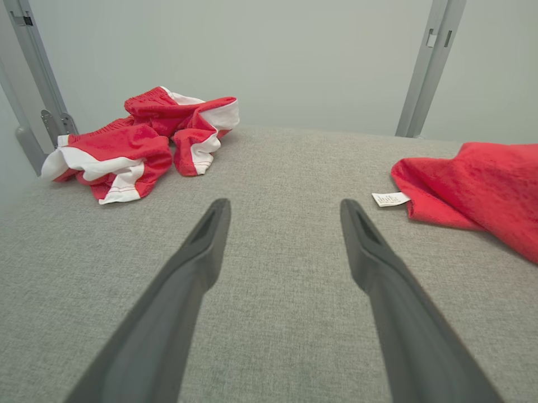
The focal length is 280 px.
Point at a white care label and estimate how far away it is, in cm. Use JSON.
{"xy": [388, 199], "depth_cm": 27.9}
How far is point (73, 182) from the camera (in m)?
0.290
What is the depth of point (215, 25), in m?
0.602
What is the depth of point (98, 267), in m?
0.204
